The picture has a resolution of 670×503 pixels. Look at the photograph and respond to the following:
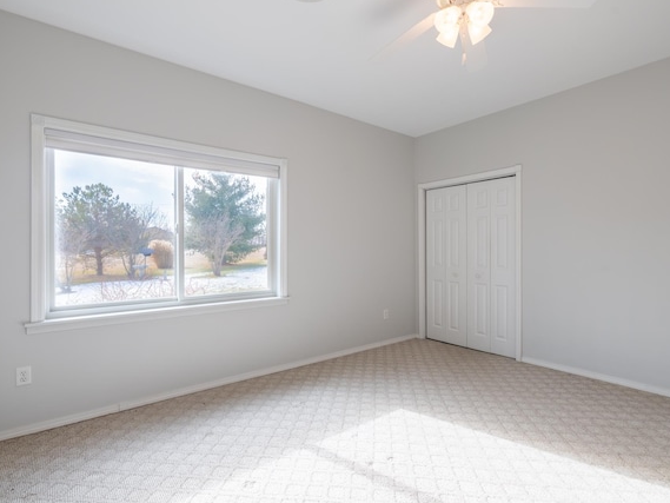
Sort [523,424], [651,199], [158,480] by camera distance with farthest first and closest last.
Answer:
[651,199]
[523,424]
[158,480]

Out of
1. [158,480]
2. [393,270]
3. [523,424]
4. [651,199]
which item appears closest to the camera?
[158,480]

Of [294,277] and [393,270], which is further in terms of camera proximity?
[393,270]

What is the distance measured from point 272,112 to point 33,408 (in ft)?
9.44

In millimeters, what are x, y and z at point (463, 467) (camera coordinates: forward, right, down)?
(1937, 694, 1162)

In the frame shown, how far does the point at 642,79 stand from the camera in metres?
2.84

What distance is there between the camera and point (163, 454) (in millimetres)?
2105

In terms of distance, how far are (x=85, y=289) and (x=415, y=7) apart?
2.91 m

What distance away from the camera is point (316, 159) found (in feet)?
12.3

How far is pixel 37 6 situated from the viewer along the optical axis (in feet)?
7.36

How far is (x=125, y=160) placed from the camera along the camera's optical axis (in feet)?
9.13

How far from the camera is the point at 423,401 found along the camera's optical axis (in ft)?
9.14

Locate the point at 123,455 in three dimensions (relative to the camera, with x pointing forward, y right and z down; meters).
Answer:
(2.10, -1.20, 1.16)

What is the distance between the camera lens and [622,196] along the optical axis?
9.78ft

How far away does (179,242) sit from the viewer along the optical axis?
3027 millimetres

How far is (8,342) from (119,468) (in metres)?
1.10

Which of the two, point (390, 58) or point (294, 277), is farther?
point (294, 277)

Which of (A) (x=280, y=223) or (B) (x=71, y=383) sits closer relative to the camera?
(B) (x=71, y=383)

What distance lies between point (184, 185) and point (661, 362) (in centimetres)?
410

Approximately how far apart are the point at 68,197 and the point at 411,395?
9.58 feet

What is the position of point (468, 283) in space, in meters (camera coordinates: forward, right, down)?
(4.21, 1.57, 0.37)

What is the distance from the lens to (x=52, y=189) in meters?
2.50

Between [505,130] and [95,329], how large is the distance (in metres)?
4.09
